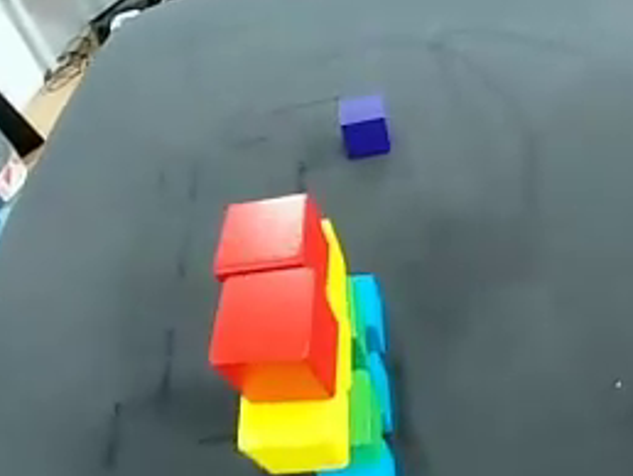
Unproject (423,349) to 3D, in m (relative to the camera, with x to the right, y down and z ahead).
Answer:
(0.054, 0.057, 0.255)

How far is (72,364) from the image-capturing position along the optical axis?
0.307m

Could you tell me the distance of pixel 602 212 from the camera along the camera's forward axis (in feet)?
0.920

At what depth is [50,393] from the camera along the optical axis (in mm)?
297

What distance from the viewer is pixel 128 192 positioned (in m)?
0.406

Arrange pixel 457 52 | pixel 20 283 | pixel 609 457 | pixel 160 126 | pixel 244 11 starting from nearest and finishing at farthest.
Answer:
pixel 609 457 → pixel 20 283 → pixel 457 52 → pixel 160 126 → pixel 244 11

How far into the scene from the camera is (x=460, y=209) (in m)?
0.307

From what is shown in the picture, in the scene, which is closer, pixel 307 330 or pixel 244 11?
pixel 307 330

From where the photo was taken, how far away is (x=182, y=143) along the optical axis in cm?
42.9

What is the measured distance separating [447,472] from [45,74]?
3.068 m

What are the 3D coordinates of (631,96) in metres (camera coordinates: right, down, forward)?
(0.244, -0.118, 0.341)

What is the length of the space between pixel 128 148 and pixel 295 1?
0.272 m

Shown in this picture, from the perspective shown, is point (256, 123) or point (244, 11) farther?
point (244, 11)

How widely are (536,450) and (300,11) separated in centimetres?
50.5

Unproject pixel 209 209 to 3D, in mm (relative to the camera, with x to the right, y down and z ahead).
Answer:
(-76, -21, 365)

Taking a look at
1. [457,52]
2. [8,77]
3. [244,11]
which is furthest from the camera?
[8,77]

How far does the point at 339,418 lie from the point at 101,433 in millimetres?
184

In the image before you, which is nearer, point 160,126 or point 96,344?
point 96,344

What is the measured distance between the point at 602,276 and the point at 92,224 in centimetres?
36.9

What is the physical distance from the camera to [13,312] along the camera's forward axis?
0.356 metres

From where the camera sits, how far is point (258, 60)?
19.34 inches

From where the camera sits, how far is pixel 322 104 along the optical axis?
414 millimetres

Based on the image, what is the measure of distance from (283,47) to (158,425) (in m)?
0.377
